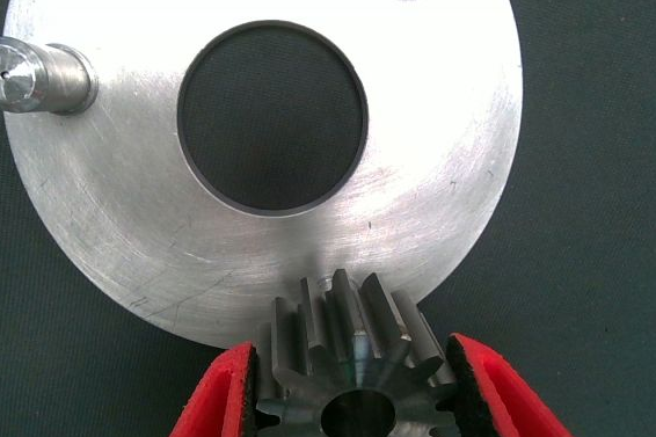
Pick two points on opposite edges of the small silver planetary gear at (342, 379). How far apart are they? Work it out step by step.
Physical size ≈ 3.7 cm
Edge pixels: (259, 377), (454, 382)
Size in the image = √((454 − 259)² + (382 − 377)²) = 195 px
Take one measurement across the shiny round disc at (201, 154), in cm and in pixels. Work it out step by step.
Physical size ≈ 13.9 cm
Edge pixels: (13, 154), (514, 154)
Size in the image = 514 − 13 = 501 px
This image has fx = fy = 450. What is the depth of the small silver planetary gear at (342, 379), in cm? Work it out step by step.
Distance from the camera = focal length × physical size ÷ size in the image = 450 × 3.7 ÷ 195 = 8.5 cm
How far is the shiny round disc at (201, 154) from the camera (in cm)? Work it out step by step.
Distance from the camera = focal length × physical size ÷ size in the image = 450 × 13.9 ÷ 501 = 12.5 cm
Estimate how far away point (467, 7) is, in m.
0.116
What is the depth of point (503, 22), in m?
0.118
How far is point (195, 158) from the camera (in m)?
0.126
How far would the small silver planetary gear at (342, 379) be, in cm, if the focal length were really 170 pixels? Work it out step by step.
Distance from the camera = focal length × physical size ÷ size in the image = 170 × 3.7 ÷ 195 = 3.2 cm
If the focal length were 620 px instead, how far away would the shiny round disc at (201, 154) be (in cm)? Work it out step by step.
Distance from the camera = focal length × physical size ÷ size in the image = 620 × 13.9 ÷ 501 = 17.2 cm
